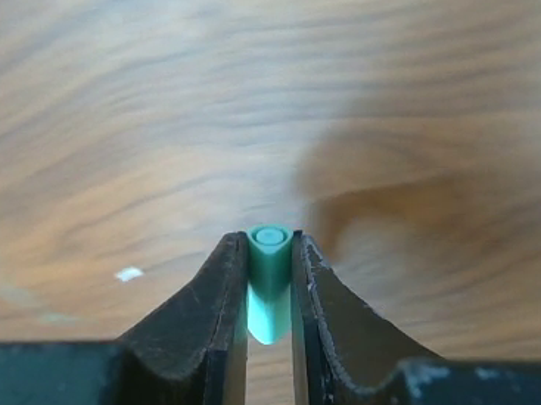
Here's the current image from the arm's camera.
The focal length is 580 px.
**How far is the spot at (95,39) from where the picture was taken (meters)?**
0.173

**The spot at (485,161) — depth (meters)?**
0.145

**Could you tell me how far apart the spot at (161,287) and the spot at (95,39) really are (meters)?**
0.085

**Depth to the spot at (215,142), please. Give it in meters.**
0.172

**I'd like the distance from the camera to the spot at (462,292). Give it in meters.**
0.161

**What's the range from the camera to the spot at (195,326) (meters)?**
0.087

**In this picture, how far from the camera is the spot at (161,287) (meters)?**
0.200

